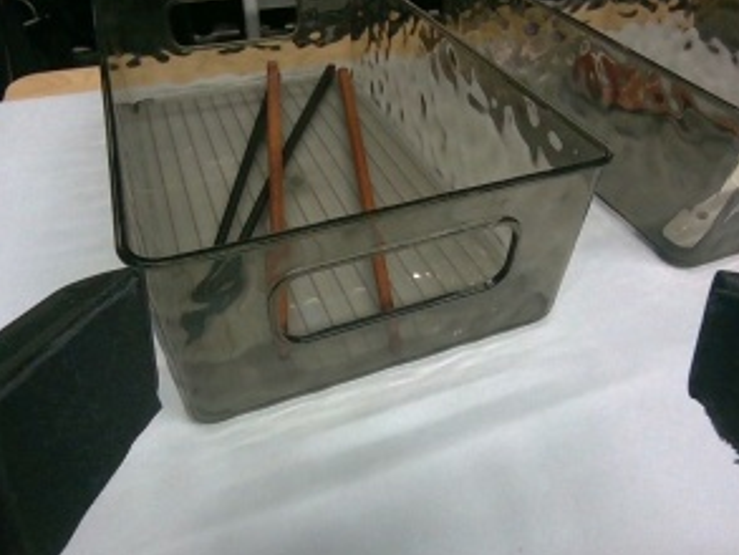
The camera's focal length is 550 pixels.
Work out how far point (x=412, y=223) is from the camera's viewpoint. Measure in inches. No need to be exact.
Somewhere near 6 inches.

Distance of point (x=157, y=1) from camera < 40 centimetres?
yes

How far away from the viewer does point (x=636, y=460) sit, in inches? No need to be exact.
Somewhere near 7 inches.

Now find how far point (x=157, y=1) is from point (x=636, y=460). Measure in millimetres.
They're about 344 millimetres apart.

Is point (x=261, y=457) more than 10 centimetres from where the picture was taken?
yes

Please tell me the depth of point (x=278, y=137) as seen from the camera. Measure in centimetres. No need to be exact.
31 centimetres from the camera.

